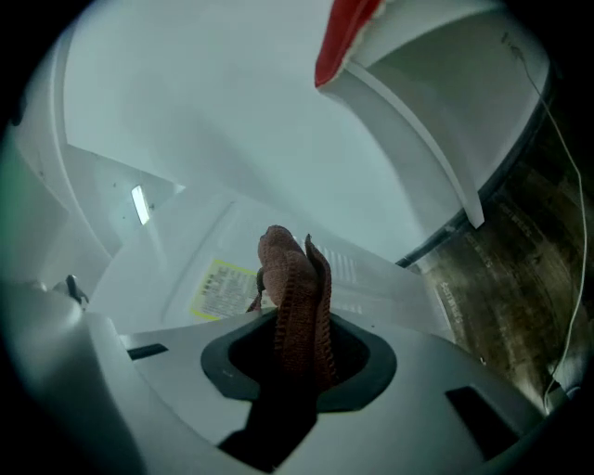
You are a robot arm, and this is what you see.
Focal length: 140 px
**From the camera, how far is the brownish-red cloth located at (294, 296)? In cm, please. A rough figure will do. Leave out the unit.**
8

**From the camera, how far is pixel (424, 199)? In cm, please. A rough figure will do. Leave out the unit.**
34

**From the camera, how far is pixel (307, 160)? In cm, please. A rough figure will do. Leave out the unit.**
30

**From the camera, how far is pixel (294, 334)? In cm, please. A rough figure will do. Leave out the unit.**
7

